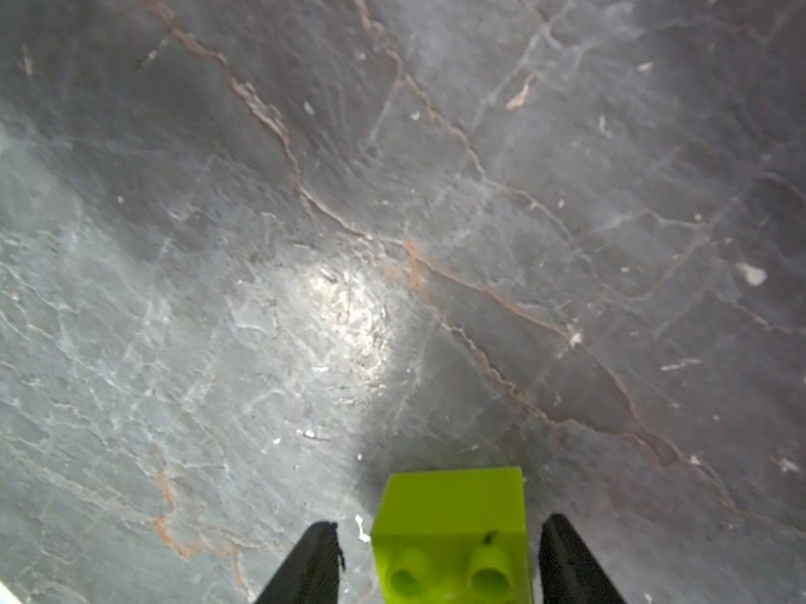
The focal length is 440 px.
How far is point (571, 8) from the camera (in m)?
0.076
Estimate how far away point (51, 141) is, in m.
0.097
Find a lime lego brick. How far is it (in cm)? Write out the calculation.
Location: (450, 522)
Edges: (379, 578), (529, 564)
Apparent span = √((529 - 379)² + (578 - 564)²) = 151 px
Real span ≈ 2.9 cm
Distance = focal length × real span / apparent span = 440 × 2.9 / 151 = 8.5 cm
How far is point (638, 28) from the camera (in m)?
0.076
